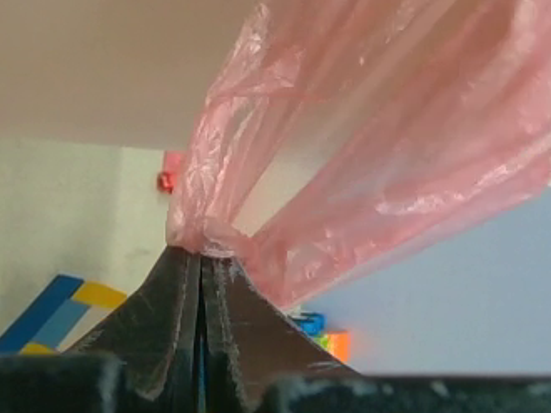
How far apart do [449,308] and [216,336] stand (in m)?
0.593

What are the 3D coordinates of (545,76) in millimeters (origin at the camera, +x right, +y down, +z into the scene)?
(64, -31, 163)

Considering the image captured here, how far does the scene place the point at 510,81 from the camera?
0.161m

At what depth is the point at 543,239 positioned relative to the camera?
2.026 ft

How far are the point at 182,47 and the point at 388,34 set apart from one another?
0.062m

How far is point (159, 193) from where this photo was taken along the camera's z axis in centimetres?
45.8

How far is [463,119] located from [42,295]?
27.8 cm

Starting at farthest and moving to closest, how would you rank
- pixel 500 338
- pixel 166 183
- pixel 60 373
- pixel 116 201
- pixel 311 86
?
1. pixel 500 338
2. pixel 166 183
3. pixel 116 201
4. pixel 311 86
5. pixel 60 373

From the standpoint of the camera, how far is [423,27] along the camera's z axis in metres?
0.156

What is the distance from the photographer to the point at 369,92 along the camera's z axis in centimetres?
15.8

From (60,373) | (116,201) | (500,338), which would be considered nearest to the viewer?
(60,373)

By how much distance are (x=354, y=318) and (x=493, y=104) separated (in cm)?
54.9

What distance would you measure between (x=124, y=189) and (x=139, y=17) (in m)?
0.246

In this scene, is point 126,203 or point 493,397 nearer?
point 493,397

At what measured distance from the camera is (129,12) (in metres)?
0.189

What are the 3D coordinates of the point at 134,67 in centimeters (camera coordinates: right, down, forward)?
(-4.4, -4.3, 19.8)

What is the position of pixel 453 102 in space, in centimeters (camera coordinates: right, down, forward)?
(4.2, -2.5, 15.9)

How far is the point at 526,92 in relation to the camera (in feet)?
0.533

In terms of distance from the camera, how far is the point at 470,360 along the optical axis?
2.105ft

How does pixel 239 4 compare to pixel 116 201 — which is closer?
pixel 239 4

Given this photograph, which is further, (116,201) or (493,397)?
(116,201)

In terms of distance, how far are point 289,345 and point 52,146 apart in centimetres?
31.3

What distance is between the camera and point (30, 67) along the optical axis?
0.220 metres
